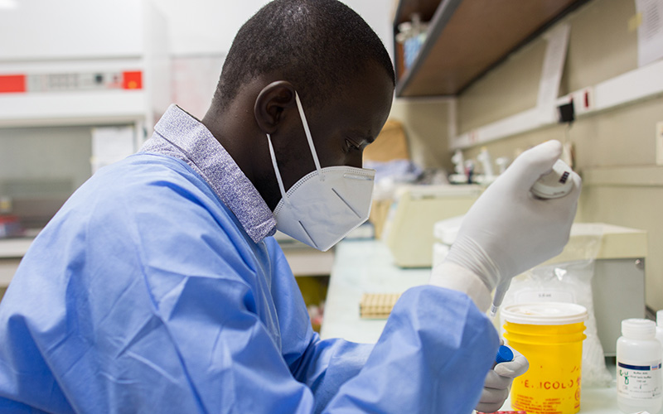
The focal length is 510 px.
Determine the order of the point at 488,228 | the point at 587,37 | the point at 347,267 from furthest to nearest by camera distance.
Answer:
the point at 347,267 → the point at 587,37 → the point at 488,228

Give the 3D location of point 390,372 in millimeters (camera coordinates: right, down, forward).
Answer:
(63, 177, 544)

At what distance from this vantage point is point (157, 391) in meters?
0.50

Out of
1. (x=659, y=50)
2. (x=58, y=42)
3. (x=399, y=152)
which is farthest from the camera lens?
(x=399, y=152)

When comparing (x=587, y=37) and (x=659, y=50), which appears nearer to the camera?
(x=659, y=50)

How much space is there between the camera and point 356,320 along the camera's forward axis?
1359 millimetres

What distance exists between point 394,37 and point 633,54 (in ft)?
6.90

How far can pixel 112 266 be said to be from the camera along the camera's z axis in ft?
1.75

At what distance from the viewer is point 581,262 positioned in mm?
980

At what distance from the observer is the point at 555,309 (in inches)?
33.9

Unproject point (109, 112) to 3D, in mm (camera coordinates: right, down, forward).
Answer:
(-1156, -495, 2658)

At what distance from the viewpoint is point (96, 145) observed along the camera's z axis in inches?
109

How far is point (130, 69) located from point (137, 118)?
0.26 meters

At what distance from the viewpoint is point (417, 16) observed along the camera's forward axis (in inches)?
110

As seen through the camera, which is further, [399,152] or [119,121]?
[399,152]

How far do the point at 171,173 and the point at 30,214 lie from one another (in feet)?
8.29

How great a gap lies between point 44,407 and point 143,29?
2450mm

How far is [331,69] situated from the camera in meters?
0.72

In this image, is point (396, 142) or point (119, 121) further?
point (396, 142)

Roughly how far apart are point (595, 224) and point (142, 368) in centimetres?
98

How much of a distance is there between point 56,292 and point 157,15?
268cm

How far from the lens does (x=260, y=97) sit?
714 mm

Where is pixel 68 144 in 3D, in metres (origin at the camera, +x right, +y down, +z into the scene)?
(-1.44, -0.34, 2.79)
